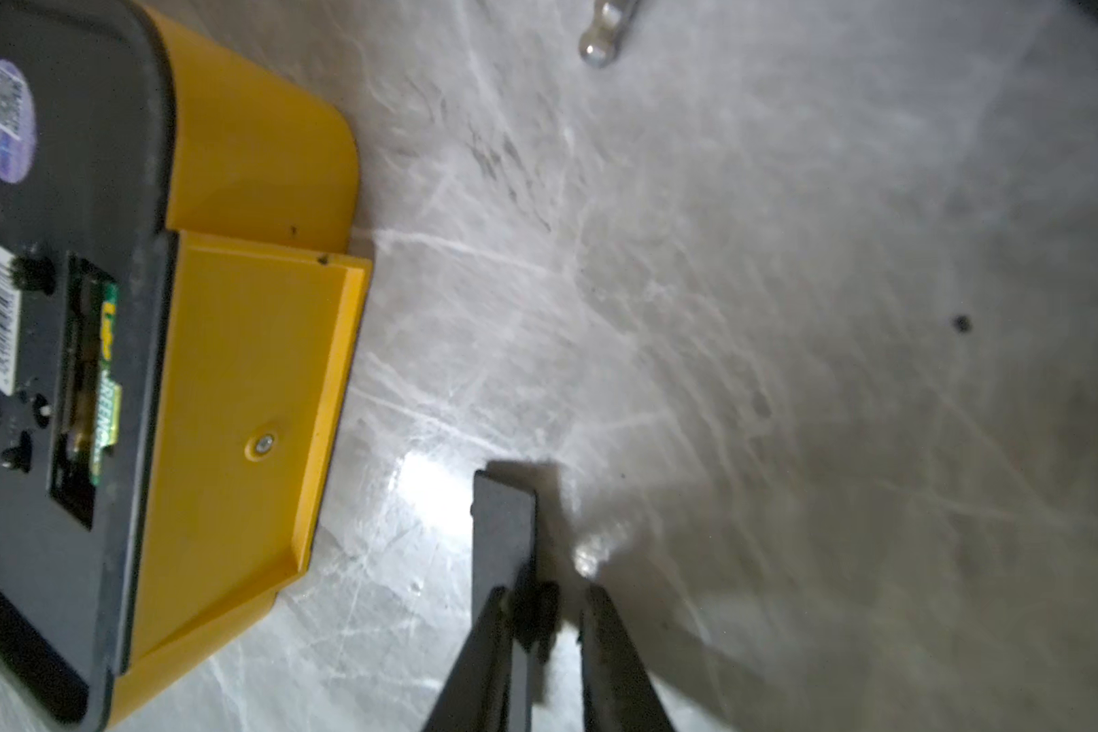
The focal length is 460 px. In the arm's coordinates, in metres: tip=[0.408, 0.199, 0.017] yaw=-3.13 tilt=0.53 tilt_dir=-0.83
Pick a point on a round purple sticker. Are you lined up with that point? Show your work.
Round purple sticker: at (4, 102)
Going straight down, the gripper lands at: (551, 604)
Offset right in the picture ≈ -0.110 m
Offset up in the picture ≈ 0.098 m
Picture right, in the arm's axes = (cos(yaw), sin(yaw)) = (cos(-3.13), sin(-3.13)) = (-1.000, -0.012)
Picture up, in the arm's axes = (-sin(yaw), cos(yaw)) = (0.012, -1.000)
Move = offset right × picture right + offset up × picture up = -0.110 × (-1.000, -0.012) + 0.098 × (0.012, -1.000) = (0.111, -0.097) m
Target = tip + move = (0.408, 0.199) + (0.111, -0.097) = (0.519, 0.102) m
Length of the move = √(0.111² + (-0.097)²) = 0.147 m
Lined up (within 0.02 m)? 0.147 ≥ 0.02, so no
